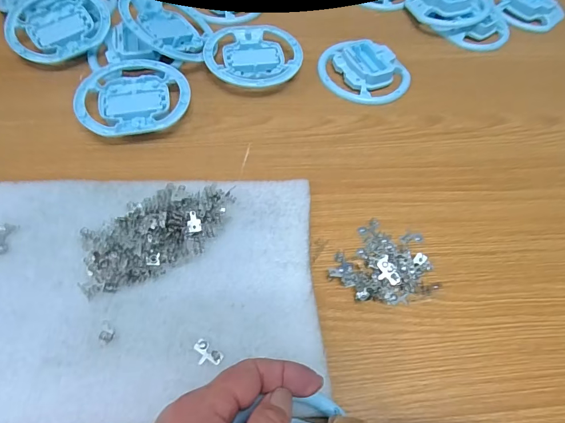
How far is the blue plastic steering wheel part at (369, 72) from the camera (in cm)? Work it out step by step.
Edges: (317, 72), (409, 72)
Physical span ≈ 10.2 cm
Span in the image = 409 − 317 = 92 px
Focal length ≈ 380 px
Distance = focal length × physical span / span in the image = 380 × 10.2 / 92 = 42.1 cm
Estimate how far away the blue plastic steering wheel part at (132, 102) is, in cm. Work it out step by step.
Edges: (72, 106), (190, 88)
Physical span ≈ 11.8 cm
Span in the image = √((190 − 72)² + (106 − 88)²) = 119 px
Distance = focal length × physical span / span in the image = 380 × 11.8 / 119 = 37.7 cm
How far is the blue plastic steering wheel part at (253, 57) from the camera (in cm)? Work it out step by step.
Edges: (203, 57), (303, 57)
Physical span ≈ 11.1 cm
Span in the image = 303 − 203 = 100 px
Distance = focal length × physical span / span in the image = 380 × 11.1 / 100 = 42.2 cm
